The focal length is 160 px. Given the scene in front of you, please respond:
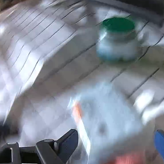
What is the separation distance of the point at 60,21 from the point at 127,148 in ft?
1.074

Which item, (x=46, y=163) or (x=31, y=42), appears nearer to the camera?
(x=46, y=163)

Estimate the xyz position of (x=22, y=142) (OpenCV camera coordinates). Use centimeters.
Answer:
(-10.3, 9.6, 25.1)

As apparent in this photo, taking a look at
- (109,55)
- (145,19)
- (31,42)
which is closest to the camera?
(145,19)

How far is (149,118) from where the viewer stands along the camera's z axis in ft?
0.663

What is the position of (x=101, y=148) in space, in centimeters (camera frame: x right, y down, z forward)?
(2.2, 8.1, 19.0)

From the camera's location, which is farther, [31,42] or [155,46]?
[31,42]

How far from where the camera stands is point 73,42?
335 millimetres

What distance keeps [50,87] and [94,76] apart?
0.284 feet

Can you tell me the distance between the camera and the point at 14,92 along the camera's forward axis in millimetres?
331

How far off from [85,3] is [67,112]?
363mm

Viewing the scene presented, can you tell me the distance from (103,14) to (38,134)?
13.76 inches

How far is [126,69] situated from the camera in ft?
1.007

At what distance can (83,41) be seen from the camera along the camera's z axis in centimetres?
34.1

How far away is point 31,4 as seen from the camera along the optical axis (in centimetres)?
55.7

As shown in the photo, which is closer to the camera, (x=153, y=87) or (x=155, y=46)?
(x=153, y=87)

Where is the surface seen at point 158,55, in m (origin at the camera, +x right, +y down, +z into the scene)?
(0.153, -0.055, 0.307)

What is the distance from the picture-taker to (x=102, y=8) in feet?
1.455

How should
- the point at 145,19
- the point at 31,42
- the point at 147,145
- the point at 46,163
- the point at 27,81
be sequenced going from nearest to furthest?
the point at 46,163 → the point at 147,145 → the point at 145,19 → the point at 27,81 → the point at 31,42

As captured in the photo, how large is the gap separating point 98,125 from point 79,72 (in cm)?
14.0

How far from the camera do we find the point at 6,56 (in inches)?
17.12

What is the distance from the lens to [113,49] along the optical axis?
0.915 ft

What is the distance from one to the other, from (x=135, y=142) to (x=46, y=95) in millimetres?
182
